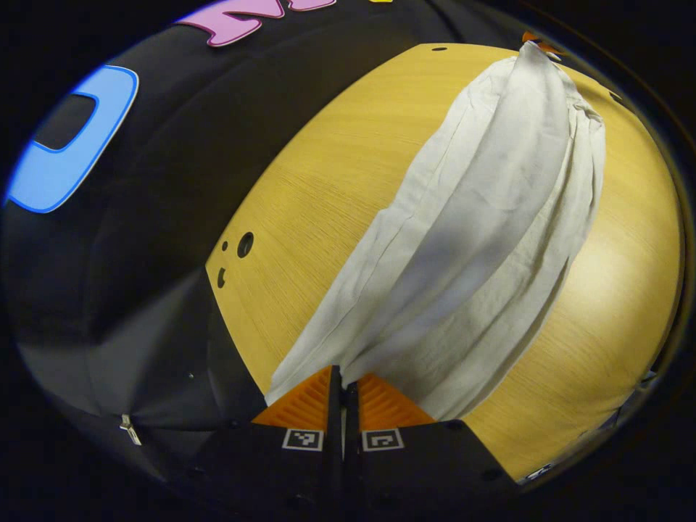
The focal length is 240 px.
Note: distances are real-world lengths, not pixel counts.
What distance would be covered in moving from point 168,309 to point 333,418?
0.51 meters

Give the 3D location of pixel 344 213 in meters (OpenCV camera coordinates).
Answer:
(-0.005, -0.076, 0.322)

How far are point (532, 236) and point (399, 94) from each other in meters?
0.45

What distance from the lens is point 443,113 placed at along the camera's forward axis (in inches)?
11.46

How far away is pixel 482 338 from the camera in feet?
0.48

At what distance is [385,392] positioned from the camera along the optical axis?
3.99 inches

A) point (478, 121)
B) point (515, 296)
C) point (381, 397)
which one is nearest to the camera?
point (381, 397)

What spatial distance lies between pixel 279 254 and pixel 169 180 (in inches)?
10.25

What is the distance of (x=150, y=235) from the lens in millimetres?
323

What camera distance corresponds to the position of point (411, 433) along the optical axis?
0.190ft

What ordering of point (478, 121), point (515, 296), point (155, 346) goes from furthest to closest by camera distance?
1. point (155, 346)
2. point (478, 121)
3. point (515, 296)

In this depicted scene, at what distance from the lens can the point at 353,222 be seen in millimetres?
307

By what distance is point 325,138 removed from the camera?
1.384ft

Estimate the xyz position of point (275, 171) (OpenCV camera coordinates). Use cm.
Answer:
(-16.4, -23.0, 47.1)

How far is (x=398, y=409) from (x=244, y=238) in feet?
1.44

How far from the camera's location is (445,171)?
0.760 ft

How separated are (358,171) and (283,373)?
0.34 meters

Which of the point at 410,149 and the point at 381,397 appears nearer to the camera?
the point at 381,397

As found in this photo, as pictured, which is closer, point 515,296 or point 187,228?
point 515,296

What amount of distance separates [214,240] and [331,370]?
0.49m

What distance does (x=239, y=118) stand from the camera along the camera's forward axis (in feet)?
1.03

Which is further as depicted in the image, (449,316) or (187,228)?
(187,228)

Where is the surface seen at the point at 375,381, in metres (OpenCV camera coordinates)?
(0.016, 0.078, 0.116)
